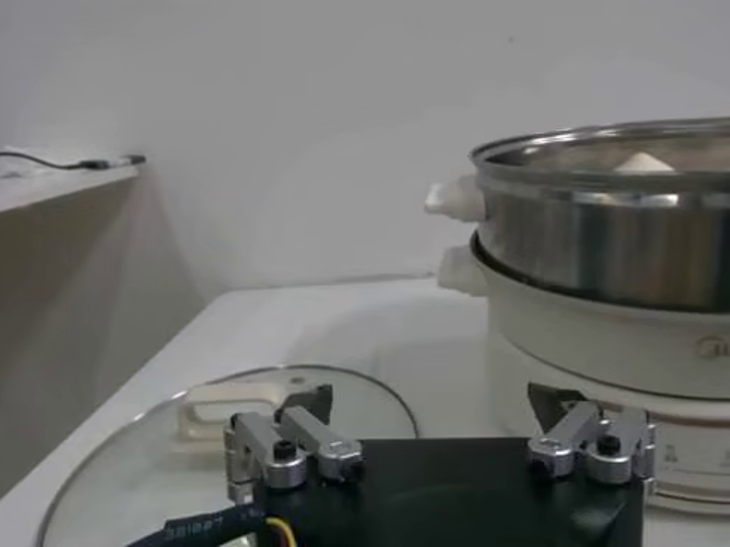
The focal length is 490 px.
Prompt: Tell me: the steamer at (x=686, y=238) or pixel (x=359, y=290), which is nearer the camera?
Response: the steamer at (x=686, y=238)

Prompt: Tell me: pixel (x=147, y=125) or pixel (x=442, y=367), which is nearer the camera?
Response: pixel (x=442, y=367)

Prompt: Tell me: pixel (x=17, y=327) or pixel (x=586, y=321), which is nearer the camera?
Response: pixel (x=586, y=321)

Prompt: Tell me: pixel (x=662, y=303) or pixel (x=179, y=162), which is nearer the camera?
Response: pixel (x=662, y=303)

